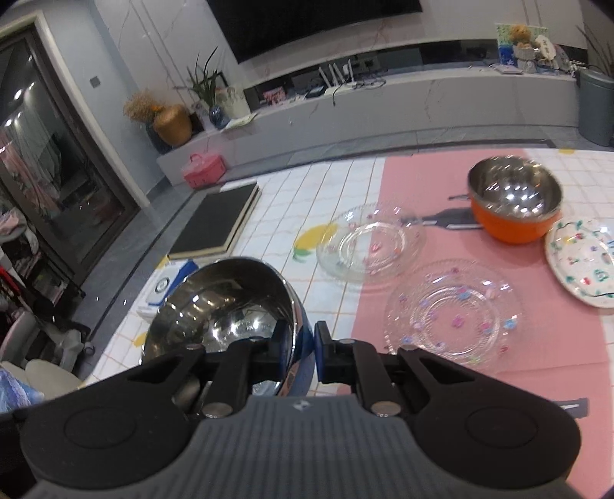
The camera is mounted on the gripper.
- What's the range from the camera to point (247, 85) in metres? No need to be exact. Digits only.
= 1.7
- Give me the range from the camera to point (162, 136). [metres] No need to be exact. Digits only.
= 1.9
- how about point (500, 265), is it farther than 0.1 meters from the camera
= Yes
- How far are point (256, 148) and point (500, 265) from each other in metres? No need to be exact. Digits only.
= 1.8
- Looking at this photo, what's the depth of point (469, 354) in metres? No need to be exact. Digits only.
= 0.2
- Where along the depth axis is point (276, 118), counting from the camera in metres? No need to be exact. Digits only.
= 1.6
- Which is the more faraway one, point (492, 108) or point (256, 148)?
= point (256, 148)
